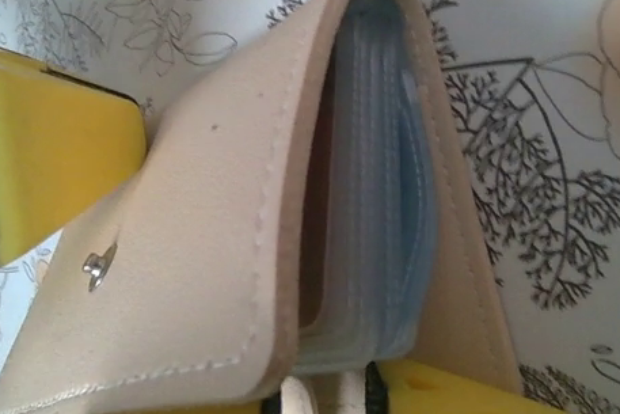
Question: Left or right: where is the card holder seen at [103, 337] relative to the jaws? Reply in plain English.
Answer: In this image, the card holder seen at [103, 337] sits on the gripper's left.

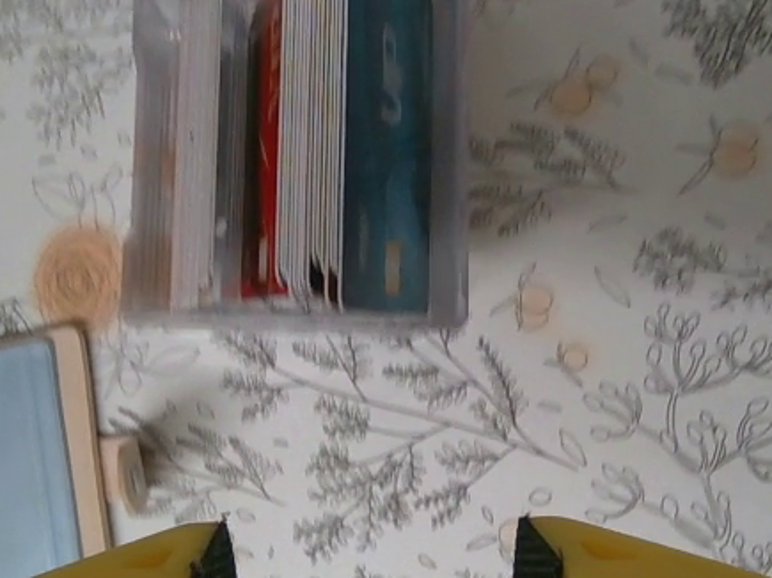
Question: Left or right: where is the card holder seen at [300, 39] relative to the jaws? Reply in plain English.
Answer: In this image, the card holder seen at [300, 39] sits on the gripper's left.

